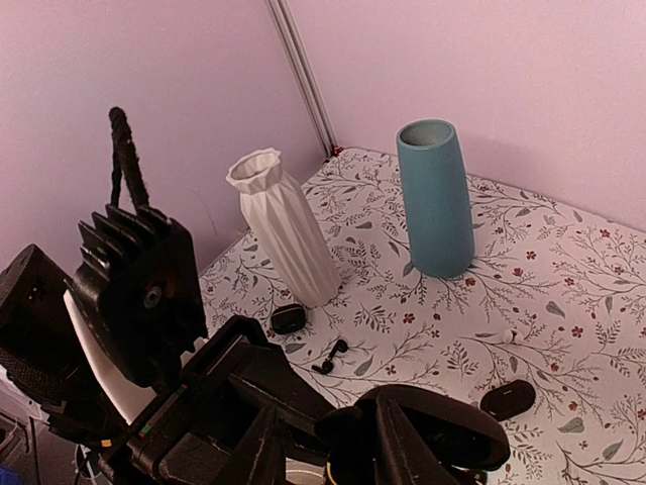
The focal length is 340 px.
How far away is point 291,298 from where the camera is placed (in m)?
0.55

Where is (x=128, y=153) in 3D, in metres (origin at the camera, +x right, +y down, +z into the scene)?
(-0.074, -0.033, 0.113)

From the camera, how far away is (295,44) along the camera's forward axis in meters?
0.68

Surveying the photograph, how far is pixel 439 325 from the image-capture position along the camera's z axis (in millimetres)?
434

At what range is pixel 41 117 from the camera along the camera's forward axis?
404 mm

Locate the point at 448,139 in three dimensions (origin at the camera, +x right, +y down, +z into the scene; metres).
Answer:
(0.135, -0.109, 0.348)

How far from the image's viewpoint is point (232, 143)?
688 mm

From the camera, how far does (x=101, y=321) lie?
7.3 cm

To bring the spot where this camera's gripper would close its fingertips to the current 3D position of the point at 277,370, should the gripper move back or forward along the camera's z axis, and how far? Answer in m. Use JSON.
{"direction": "forward", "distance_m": 0.036}

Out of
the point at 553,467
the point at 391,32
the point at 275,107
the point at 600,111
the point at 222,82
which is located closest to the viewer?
the point at 553,467

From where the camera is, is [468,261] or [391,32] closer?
[468,261]

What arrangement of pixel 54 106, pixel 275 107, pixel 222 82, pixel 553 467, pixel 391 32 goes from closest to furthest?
pixel 553 467 < pixel 54 106 < pixel 391 32 < pixel 222 82 < pixel 275 107

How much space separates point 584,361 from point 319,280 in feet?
1.24

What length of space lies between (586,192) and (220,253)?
740mm

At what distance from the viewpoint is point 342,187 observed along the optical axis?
0.72 m

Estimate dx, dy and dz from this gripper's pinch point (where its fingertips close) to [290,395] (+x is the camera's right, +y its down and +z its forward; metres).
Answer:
(-0.014, 0.006, 0.027)

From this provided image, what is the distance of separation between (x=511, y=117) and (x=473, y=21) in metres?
0.17

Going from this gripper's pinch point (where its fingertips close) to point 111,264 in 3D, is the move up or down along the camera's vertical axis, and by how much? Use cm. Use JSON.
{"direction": "up", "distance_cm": 4.7}

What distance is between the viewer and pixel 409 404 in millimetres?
96

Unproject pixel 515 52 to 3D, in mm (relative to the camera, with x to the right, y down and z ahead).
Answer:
(277, -273, 396)

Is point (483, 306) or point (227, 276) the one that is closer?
point (483, 306)

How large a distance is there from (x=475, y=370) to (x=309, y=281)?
0.25 meters

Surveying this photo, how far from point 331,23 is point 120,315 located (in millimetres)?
684

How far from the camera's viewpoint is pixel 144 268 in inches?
3.11

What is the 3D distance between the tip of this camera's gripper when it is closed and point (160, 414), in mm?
71

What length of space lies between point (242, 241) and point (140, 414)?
58.9 centimetres
